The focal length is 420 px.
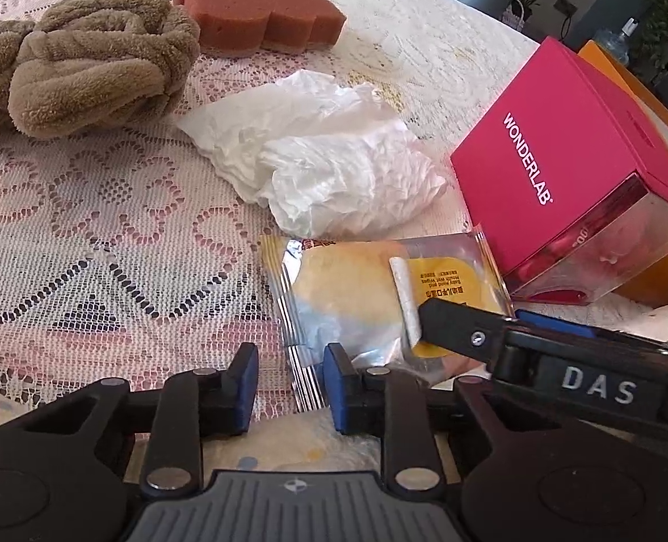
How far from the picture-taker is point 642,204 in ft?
0.552

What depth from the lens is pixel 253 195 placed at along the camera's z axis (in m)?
0.197

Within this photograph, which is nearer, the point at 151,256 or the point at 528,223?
the point at 151,256

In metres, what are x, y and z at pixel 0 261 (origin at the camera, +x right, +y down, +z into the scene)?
(-0.140, -0.003, 0.139)

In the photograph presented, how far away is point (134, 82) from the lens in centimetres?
13.9

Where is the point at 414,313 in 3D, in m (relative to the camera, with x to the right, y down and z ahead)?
(0.033, 0.017, 0.172)

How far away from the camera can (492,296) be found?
0.209 m

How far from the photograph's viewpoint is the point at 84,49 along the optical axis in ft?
0.454

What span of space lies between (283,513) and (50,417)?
0.175ft

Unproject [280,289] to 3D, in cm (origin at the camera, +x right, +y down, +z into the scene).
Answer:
(-2.2, 0.8, 17.8)

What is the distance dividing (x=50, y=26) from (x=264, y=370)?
19.1 cm

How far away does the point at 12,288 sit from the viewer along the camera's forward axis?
137 mm

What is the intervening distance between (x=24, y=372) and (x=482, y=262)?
219 mm

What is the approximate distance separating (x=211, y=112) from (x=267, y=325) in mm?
124

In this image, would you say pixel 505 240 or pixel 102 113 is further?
pixel 505 240

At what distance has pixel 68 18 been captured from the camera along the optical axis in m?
0.148

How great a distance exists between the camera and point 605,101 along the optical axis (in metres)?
0.182

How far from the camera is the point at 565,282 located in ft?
0.785

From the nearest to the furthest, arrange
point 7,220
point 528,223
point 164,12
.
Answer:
point 7,220
point 164,12
point 528,223

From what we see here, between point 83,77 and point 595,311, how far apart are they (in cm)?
35.6

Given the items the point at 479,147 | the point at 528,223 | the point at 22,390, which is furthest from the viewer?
the point at 479,147

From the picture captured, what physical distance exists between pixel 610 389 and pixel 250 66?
0.891ft

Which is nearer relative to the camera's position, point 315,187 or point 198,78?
point 315,187
